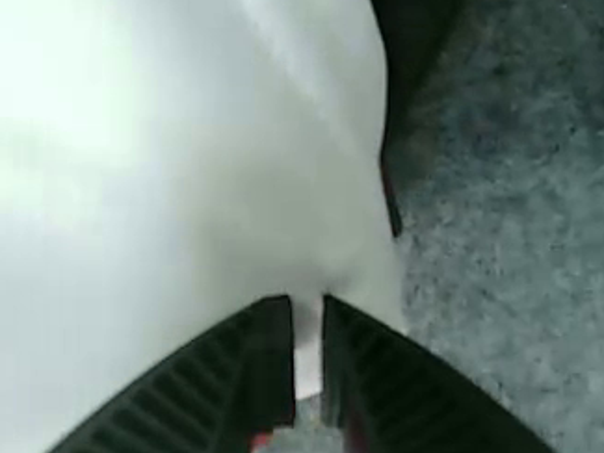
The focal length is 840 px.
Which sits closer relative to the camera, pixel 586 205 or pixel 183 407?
pixel 183 407

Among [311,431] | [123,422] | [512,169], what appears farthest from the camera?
[311,431]

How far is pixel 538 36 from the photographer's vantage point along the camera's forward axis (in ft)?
0.463

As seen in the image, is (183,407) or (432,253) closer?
(183,407)

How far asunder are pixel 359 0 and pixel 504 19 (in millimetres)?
38

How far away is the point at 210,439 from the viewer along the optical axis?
9.8cm

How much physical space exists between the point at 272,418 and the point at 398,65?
60 mm

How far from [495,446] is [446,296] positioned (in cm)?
6.5

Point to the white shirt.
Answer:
[26, 65]

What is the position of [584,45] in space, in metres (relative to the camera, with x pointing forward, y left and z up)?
(0.141, -0.048, 0.031)

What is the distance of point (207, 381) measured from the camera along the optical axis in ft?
0.356

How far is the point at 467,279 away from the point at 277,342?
52 millimetres

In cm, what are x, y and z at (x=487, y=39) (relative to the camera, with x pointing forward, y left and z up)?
(14.2, -3.2, 3.2)

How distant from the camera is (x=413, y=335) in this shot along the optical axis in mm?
162

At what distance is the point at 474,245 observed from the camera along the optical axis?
0.155 m

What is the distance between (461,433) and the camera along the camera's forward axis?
9.8cm

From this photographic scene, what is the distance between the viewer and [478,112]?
0.147 metres

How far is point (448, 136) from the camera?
14.9 centimetres
